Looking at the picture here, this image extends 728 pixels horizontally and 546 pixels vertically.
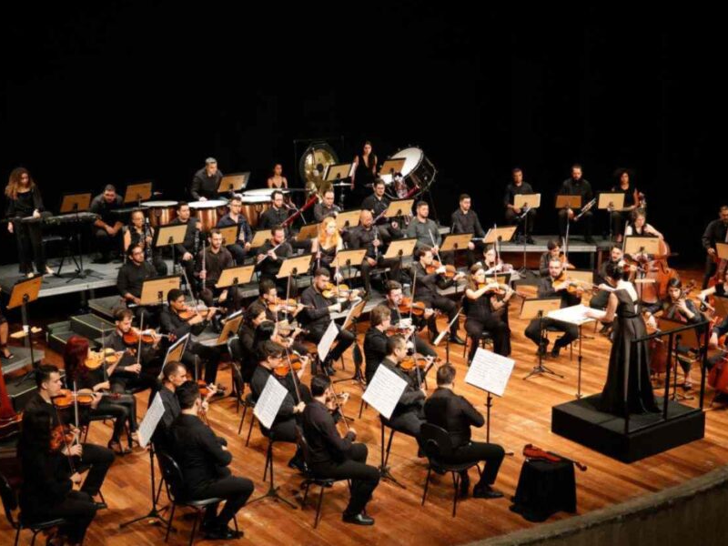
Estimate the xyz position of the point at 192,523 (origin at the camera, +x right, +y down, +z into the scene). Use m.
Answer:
(-1.27, 1.86, 6.71)

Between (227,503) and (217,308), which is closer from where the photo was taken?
(227,503)

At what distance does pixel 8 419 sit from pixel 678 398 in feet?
20.3

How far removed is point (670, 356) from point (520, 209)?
622cm

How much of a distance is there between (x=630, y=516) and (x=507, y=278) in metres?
5.60

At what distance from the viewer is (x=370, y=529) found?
654cm

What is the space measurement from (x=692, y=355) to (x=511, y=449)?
2.94 m

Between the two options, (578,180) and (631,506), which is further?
(578,180)

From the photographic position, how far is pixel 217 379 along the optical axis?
10.1 metres

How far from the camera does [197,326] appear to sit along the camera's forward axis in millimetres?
9801

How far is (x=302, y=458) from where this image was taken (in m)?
7.36

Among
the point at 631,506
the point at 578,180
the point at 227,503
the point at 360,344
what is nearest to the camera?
the point at 631,506

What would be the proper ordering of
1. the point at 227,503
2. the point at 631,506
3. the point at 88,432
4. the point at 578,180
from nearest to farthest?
the point at 631,506 → the point at 227,503 → the point at 88,432 → the point at 578,180

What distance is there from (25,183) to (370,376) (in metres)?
5.39

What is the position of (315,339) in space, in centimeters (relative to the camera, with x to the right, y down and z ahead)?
(-54, 74, 992)

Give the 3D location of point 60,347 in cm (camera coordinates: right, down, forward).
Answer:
(-364, 89, 1087)

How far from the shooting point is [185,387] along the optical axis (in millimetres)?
6165

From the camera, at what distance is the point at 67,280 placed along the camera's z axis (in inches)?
448

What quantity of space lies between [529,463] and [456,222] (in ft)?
22.0

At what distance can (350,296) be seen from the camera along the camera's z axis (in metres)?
10.7

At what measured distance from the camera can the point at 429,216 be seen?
53.4 ft

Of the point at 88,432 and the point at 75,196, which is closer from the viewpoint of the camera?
the point at 88,432

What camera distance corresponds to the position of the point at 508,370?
22.7 feet
